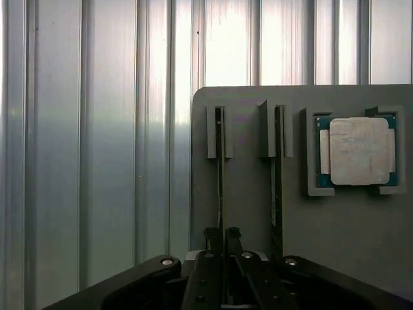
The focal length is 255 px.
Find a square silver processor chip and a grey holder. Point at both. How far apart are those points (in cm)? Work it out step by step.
Square silver processor chip: at (359, 151), depth ≈ 16.0 cm
Grey holder: at (249, 194), depth ≈ 17.3 cm
Offset in the image plane ≈ 7.4 cm
Depth offset = 17.3 - 16.0 = 1.3 cm
Total distance = sqrt(offset in the image plane^2 + depth offset^2) = sqrt(7.4^2 + 1.3^2) = 7.5 cm
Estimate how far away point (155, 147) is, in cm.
18.0
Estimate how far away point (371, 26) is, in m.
0.182
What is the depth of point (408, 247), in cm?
17.3
